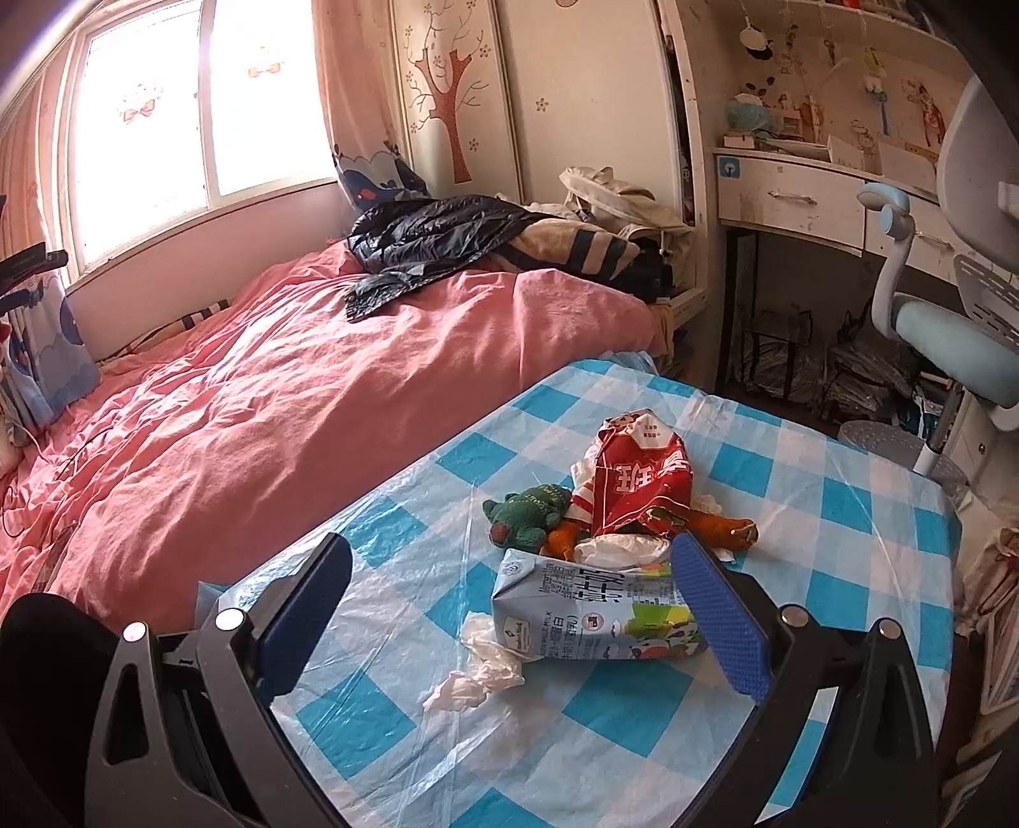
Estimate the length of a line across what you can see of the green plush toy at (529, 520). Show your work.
Physical size: about 5.7 cm
Endpoints: (490, 531), (566, 511)
Size in the image = sqrt((566 - 490)^2 + (531 - 511)^2) = 79 px
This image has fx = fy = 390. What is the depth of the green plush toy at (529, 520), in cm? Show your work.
Depth = focal length * physical size / size in the image = 390 * 5.7 / 79 = 28.1 cm
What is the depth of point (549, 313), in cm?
56.6
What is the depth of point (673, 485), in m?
0.260
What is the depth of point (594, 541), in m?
0.243
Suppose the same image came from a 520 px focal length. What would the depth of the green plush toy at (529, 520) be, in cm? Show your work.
Depth = focal length * physical size / size in the image = 520 * 5.7 / 79 = 37.5 cm
